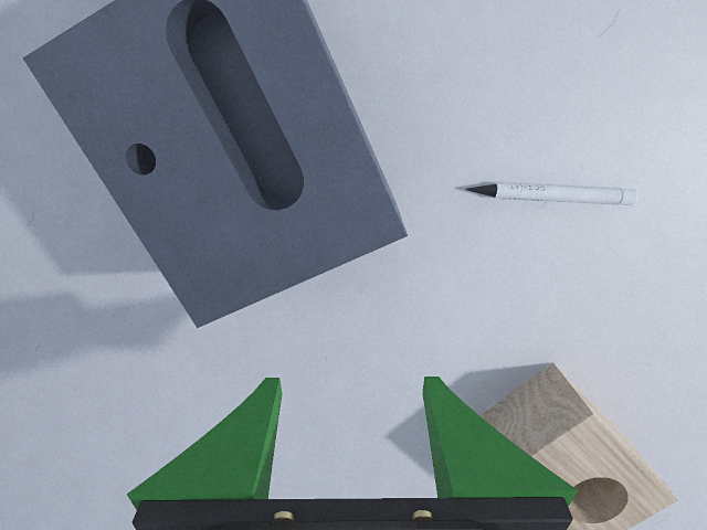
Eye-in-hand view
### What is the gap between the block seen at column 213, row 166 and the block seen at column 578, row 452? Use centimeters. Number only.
13.7

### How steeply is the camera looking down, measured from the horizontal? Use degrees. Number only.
71

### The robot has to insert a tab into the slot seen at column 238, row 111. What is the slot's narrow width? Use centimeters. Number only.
2.1

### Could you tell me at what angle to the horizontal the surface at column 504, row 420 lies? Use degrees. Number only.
90

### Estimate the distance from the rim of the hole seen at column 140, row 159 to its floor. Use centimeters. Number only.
1.3

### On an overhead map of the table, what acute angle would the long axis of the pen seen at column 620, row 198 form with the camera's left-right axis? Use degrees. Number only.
3

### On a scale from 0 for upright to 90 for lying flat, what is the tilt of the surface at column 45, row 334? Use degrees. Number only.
90

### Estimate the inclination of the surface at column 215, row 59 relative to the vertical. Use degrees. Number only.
90

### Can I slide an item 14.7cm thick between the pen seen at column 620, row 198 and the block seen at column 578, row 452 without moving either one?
no

